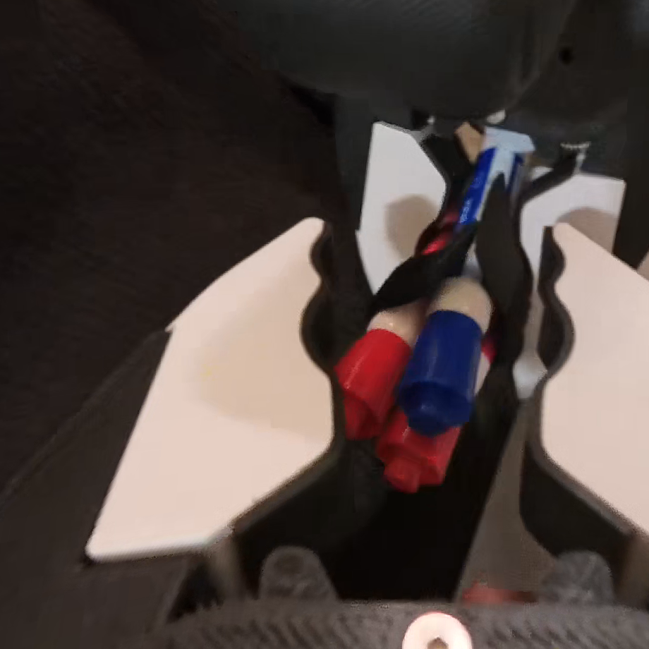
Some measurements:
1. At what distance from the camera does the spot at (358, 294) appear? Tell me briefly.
27 cm, roughly.
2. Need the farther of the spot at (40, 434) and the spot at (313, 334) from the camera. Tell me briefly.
The spot at (40, 434), I'd say.
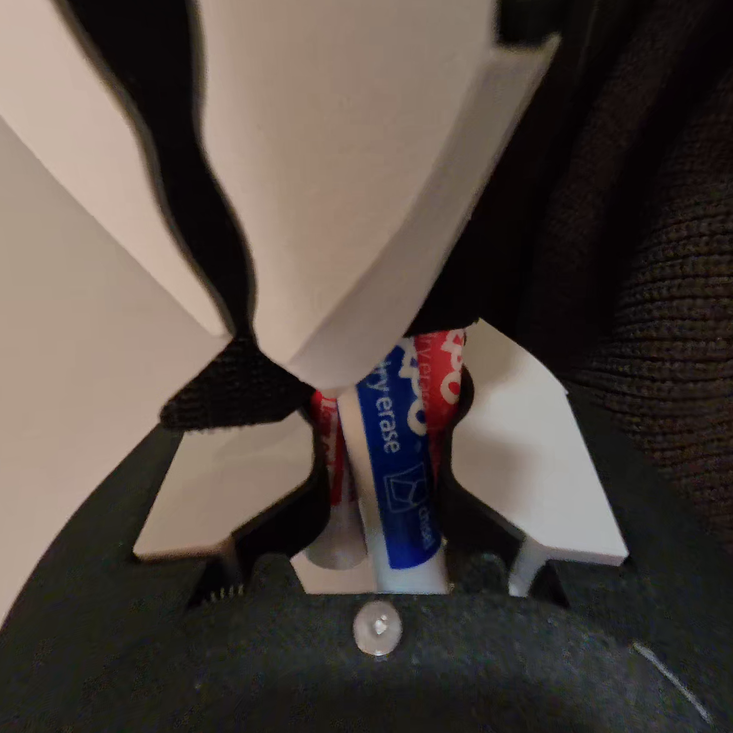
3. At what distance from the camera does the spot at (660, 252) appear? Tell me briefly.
14 cm, roughly.
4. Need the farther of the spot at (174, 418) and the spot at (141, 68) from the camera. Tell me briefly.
The spot at (174, 418), I'd say.
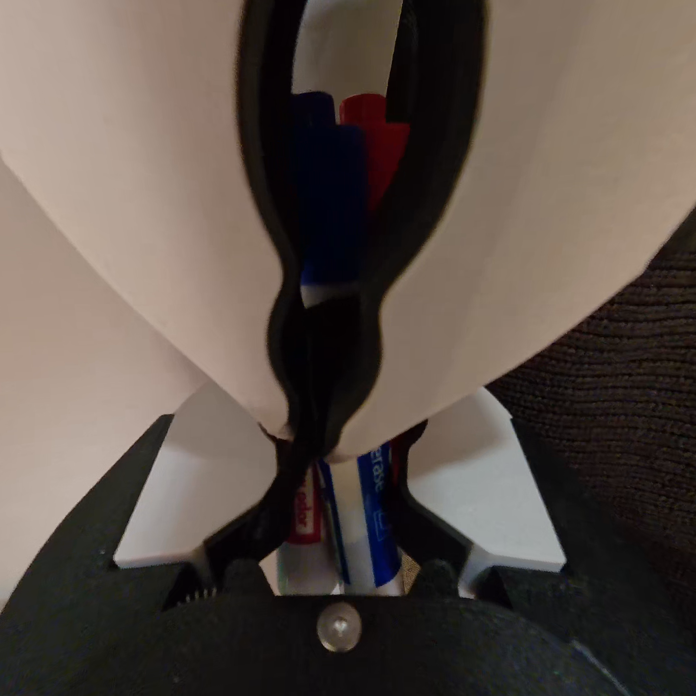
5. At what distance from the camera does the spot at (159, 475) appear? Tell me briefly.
7 cm, roughly.
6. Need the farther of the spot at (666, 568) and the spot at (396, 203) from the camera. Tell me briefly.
The spot at (666, 568), I'd say.
